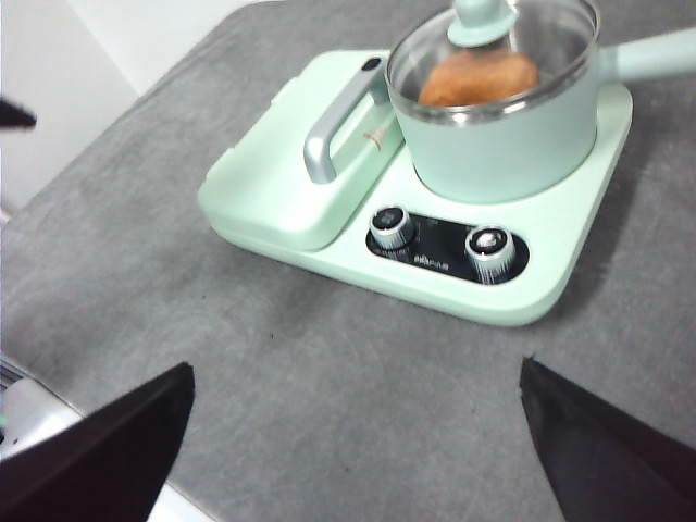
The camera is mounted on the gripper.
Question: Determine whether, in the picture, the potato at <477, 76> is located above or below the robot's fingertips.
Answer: The potato at <477, 76> appears above the robot's fingertips in the picture.

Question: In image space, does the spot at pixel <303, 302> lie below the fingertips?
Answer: No.

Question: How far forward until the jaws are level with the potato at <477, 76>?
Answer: 28.0 cm or so.

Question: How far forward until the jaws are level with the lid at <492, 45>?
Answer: 28.5 cm or so.

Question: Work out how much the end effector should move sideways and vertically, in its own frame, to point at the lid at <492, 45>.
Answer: Move the gripper 9.8 cm right and 8.8 cm up.

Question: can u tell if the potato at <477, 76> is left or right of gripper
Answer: Confirmed: right.

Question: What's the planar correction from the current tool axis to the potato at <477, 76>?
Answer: You'd move 8.8 cm right and 6.7 cm up.

